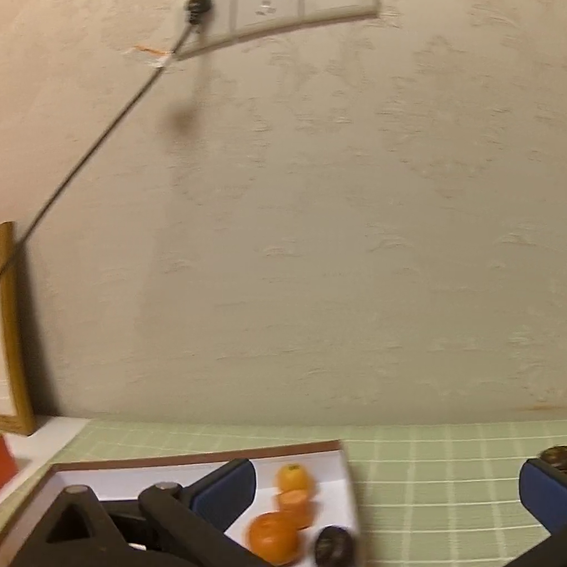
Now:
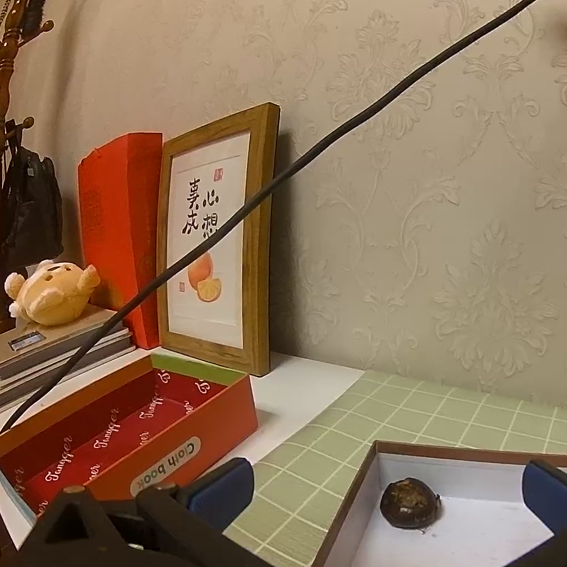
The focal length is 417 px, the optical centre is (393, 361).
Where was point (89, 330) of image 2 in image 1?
out of view
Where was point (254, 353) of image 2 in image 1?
[23, 417]
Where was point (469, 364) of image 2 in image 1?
[154, 402]
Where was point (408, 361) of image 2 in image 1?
[119, 407]
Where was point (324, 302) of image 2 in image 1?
[63, 370]
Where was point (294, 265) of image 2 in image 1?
[41, 345]
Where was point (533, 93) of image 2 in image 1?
[155, 181]
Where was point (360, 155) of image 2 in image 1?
[63, 254]
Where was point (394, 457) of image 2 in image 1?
[66, 472]
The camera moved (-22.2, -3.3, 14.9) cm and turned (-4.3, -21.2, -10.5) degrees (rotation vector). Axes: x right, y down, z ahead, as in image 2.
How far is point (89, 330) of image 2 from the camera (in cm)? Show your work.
Same point in image 1: out of view, so can't triangulate
Depth by eye ≈ 54.1 cm
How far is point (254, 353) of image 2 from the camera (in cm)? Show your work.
Same point in image 1: (23, 417)
Lens distortion: too large to triangulate
Depth by eye ≈ 50.5 cm
